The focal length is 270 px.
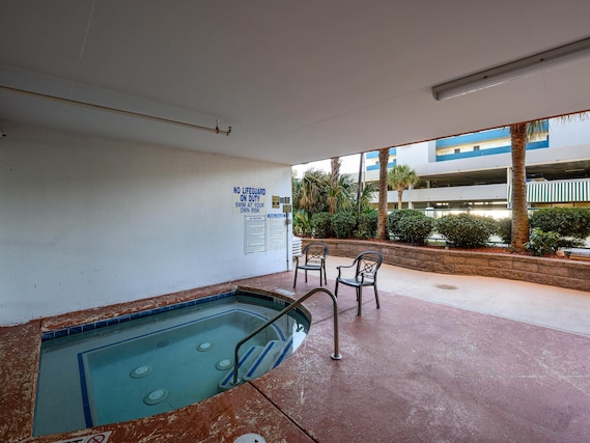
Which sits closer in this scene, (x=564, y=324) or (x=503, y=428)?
(x=503, y=428)

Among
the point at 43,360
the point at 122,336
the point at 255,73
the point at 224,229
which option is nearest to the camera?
the point at 255,73

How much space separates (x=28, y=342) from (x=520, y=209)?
26.7 ft

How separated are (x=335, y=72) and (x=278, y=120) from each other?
1.29 m

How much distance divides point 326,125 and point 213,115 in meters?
1.47

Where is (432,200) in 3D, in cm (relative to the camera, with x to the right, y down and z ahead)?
(886, -134, 1738)

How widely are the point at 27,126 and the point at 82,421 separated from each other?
3624 millimetres

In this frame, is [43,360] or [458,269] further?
[458,269]

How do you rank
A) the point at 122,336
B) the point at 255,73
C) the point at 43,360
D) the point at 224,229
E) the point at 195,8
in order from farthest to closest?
the point at 224,229 > the point at 122,336 > the point at 43,360 > the point at 255,73 > the point at 195,8

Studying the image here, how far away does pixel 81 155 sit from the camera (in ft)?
13.0

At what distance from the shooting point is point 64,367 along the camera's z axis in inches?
117

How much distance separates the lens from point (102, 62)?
218 centimetres

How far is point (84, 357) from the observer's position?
319 centimetres

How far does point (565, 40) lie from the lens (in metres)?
1.92

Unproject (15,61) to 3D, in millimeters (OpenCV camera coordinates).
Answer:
(-2176, -1243, 2136)

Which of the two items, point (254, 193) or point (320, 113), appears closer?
point (320, 113)

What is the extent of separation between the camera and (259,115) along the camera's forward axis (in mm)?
3343

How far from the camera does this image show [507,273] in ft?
17.5

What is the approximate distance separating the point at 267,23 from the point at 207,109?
63.9 inches

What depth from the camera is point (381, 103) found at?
9.82 ft

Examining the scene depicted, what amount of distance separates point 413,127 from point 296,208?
23.0 ft

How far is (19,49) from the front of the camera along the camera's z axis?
6.49 feet

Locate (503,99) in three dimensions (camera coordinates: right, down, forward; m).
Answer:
(2.21, -1.30, 2.86)
